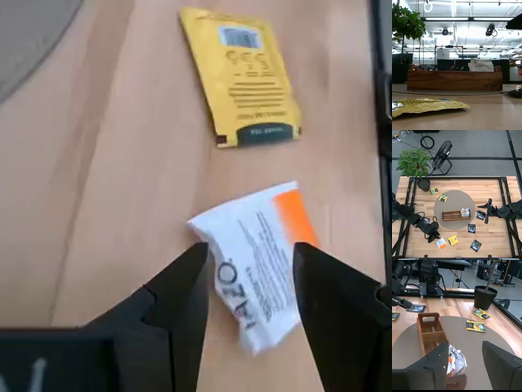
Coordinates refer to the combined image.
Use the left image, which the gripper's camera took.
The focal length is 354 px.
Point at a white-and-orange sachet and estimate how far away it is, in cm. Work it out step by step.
Position in the image: (257, 264)
Opposite edges: (240, 198), (294, 327)
Apparent size = √((294 - 240)² + (327 - 198)²) = 140 px
Real size ≈ 6.7 cm
Distance from the camera = focal length · real size / apparent size = 354 · 6.7 / 140 = 16.9 cm
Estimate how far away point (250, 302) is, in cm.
15.2
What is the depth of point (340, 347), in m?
0.074
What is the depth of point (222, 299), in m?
0.151
